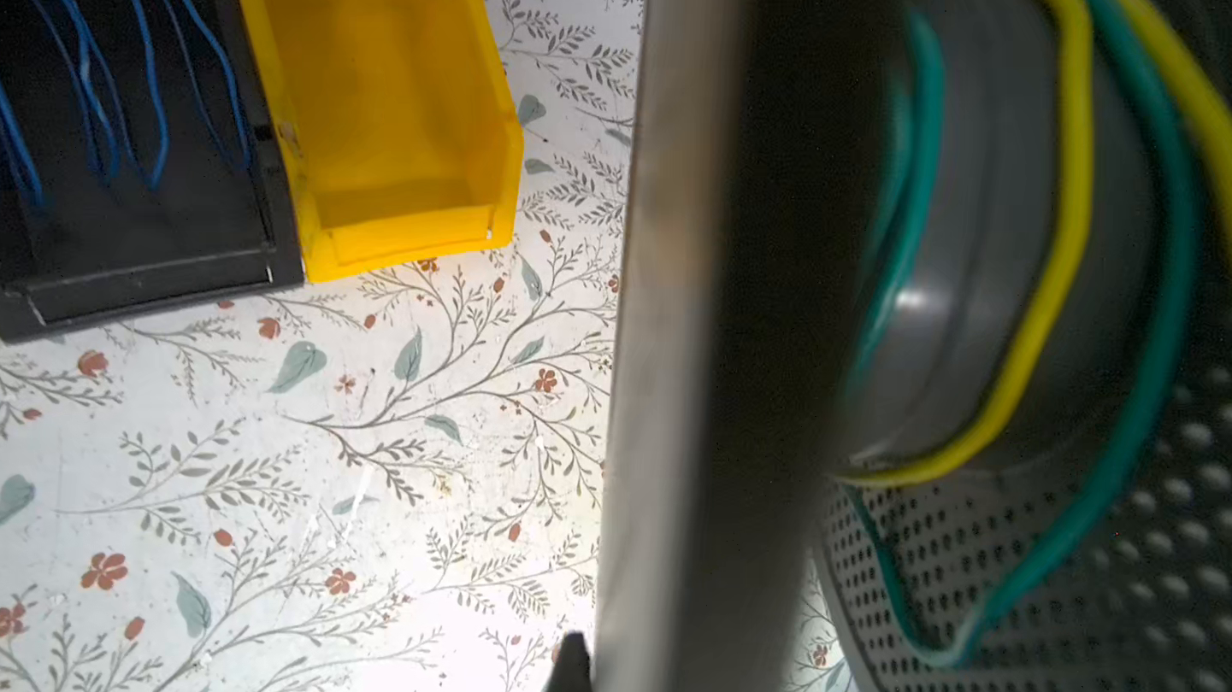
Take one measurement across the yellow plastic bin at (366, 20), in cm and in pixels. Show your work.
Real span ≈ 12.2 cm
Opposite edges: (262, 79), (489, 23)
Apparent span = sqrt((489 - 262)^2 + (79 - 23)^2) = 234 px
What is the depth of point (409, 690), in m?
0.328
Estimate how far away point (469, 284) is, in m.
0.379
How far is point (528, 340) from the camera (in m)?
0.393
